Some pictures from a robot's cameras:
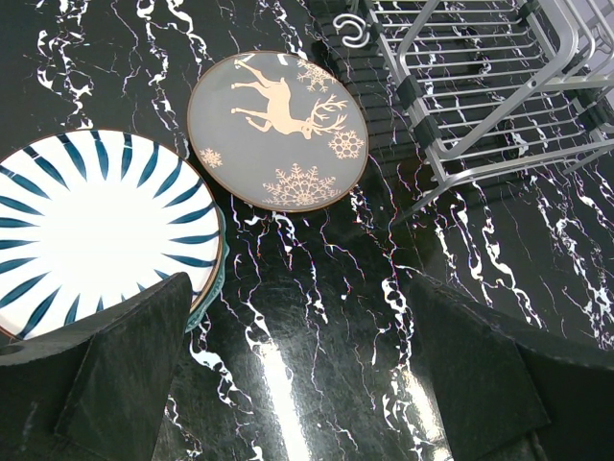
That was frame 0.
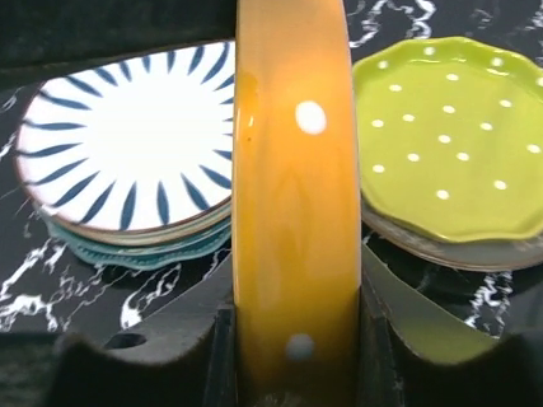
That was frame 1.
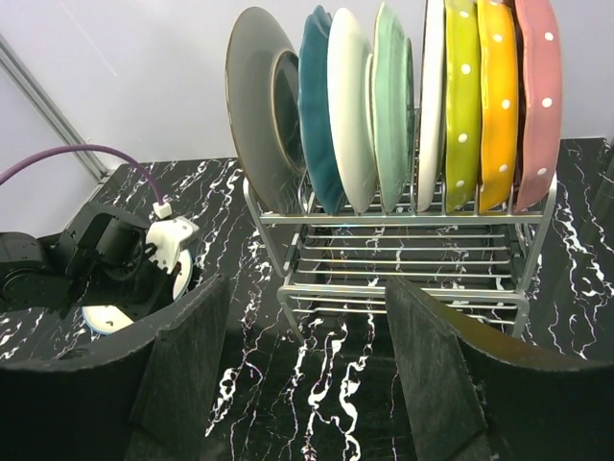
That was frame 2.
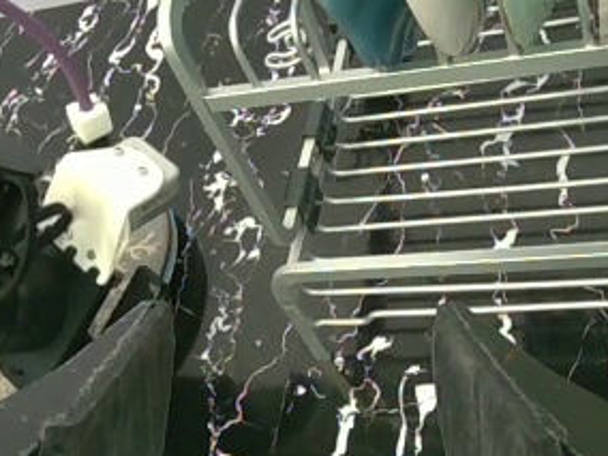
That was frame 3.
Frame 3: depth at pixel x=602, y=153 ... 0.54 m
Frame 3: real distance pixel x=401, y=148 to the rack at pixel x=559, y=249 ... 0.20 m
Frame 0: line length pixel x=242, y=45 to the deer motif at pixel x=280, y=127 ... 0.14 m
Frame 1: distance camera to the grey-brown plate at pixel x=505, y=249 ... 0.31 m
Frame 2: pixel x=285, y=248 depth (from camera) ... 0.67 m
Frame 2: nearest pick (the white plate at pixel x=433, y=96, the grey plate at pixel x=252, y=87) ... the white plate
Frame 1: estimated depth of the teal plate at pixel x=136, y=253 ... 0.35 m
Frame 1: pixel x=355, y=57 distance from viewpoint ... 0.48 m
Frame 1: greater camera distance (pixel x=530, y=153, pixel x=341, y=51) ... pixel x=530, y=153
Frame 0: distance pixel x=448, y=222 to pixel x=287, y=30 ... 0.35 m
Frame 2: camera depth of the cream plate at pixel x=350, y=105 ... 0.31 m
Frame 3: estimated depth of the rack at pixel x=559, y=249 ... 0.42 m
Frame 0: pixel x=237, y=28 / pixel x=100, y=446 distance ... 0.53 m
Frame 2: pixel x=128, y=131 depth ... 0.92 m
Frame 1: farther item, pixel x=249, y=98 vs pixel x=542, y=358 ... pixel x=249, y=98
